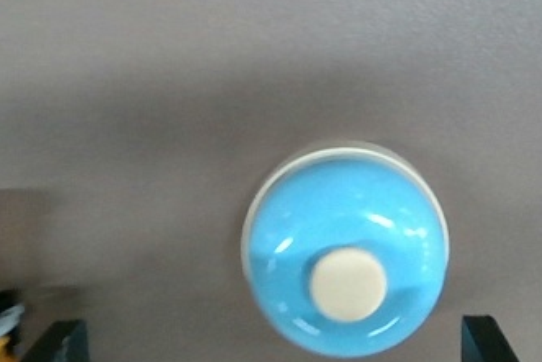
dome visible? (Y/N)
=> Y
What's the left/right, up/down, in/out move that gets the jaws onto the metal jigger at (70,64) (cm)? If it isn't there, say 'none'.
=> none
